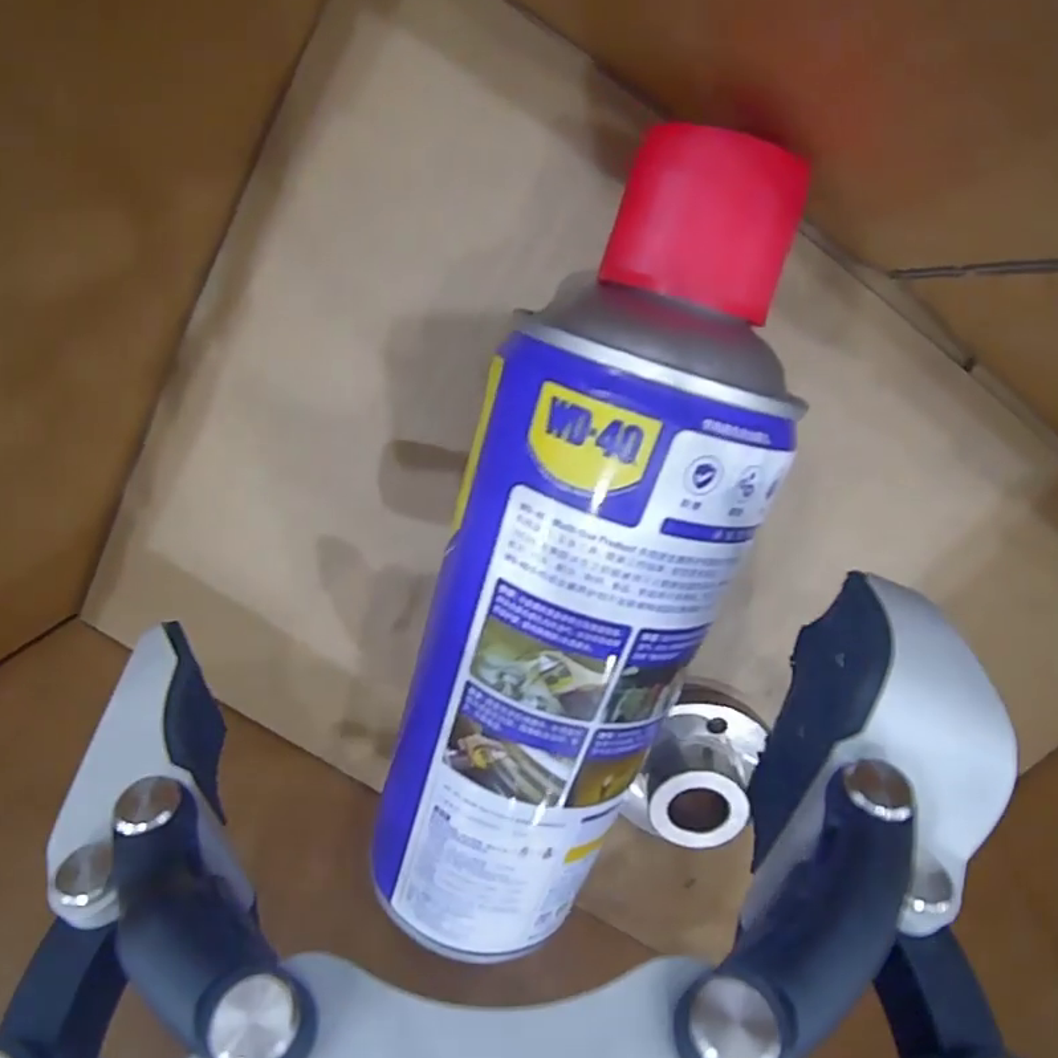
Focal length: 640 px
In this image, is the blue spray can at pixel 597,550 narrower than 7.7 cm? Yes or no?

yes

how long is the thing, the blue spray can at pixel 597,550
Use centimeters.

I make the blue spray can at pixel 597,550 about 19.5 cm.

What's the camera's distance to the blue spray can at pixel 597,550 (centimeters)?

11.5 cm, roughly.

